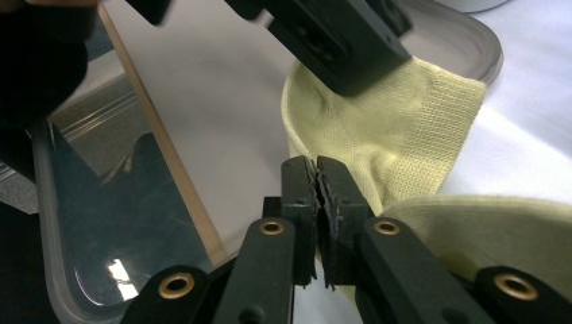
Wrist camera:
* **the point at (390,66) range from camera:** 0.09 m
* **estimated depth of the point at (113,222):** 0.13 m
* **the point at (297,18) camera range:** 0.08 m
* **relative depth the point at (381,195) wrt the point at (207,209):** -0.03 m
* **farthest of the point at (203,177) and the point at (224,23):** The point at (224,23)
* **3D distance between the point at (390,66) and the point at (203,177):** 0.09 m
